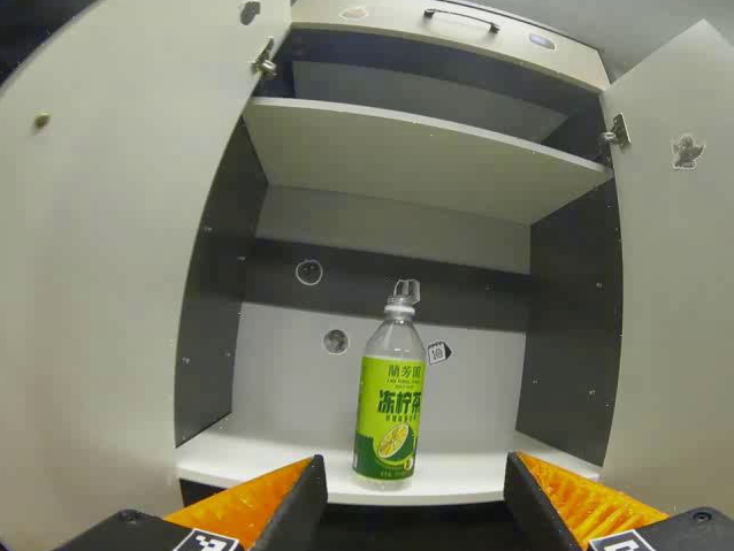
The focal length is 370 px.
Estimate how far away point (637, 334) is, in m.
0.34
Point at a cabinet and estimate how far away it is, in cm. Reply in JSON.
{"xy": [421, 154], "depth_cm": 44.0}
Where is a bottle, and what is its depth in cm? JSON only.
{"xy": [389, 390], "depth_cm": 30.8}
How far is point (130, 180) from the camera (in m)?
0.15
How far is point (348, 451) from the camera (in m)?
0.42
